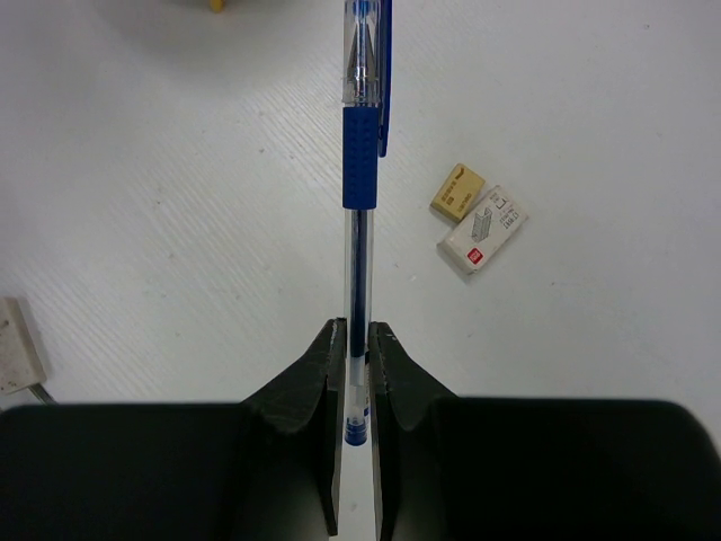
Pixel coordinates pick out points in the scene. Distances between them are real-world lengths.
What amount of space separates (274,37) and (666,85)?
0.288 metres

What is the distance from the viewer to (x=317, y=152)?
29.3 cm

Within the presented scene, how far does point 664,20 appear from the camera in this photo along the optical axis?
331 mm

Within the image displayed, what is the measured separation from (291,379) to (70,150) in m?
0.265

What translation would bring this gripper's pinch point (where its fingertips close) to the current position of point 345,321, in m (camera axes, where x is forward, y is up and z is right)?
(-0.008, 0.004, -0.004)

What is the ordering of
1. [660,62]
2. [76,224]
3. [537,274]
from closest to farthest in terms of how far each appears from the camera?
[76,224] < [537,274] < [660,62]

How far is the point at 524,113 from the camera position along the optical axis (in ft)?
1.021

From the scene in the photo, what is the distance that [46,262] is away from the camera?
268 mm

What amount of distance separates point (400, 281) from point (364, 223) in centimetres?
16.3

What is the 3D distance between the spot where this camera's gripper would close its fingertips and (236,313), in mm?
148

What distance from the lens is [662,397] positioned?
0.300m

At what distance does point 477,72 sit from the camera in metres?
0.311

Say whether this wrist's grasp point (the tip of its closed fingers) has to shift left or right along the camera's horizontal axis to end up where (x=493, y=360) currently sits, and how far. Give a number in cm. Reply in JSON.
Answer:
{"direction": "right", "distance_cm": 9.0}

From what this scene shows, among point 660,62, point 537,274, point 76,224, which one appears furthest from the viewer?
point 660,62

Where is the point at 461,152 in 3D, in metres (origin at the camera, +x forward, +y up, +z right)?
(0.303, 0.079, 0.072)

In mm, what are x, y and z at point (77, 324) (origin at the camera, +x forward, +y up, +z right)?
(266, -33, -169)

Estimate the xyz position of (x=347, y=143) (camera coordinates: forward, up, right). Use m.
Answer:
(0.122, 0.034, -0.002)

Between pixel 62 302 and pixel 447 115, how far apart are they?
0.275 meters

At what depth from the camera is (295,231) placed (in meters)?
0.286

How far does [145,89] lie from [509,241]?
0.852ft

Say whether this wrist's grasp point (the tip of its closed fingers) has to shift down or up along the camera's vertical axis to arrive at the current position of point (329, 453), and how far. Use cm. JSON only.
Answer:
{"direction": "down", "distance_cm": 1.8}

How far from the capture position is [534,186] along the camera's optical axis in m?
0.306

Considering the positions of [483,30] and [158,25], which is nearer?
[158,25]

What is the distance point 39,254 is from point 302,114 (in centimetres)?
18.5

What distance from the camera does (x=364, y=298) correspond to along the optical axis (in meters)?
0.139

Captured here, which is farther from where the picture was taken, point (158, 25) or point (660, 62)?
point (660, 62)
